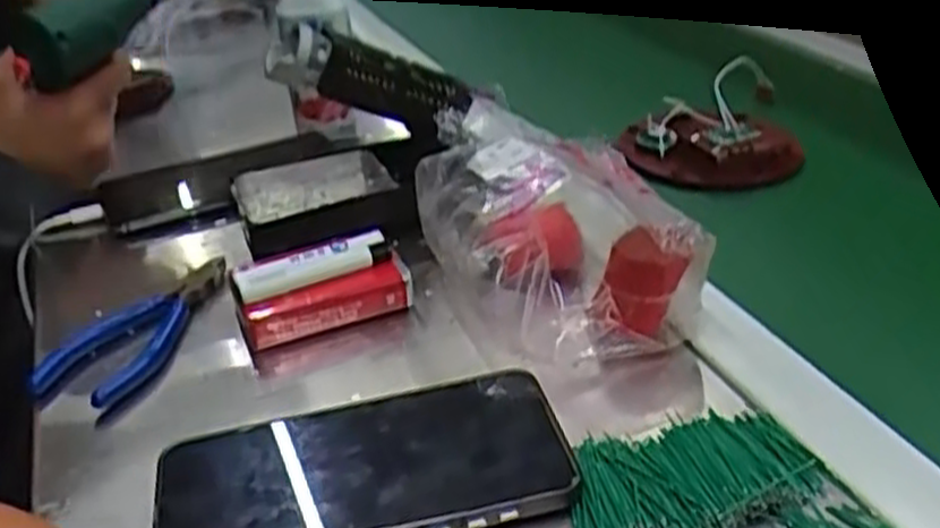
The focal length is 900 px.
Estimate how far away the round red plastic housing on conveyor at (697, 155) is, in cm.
60.9
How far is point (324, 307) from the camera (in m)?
0.452
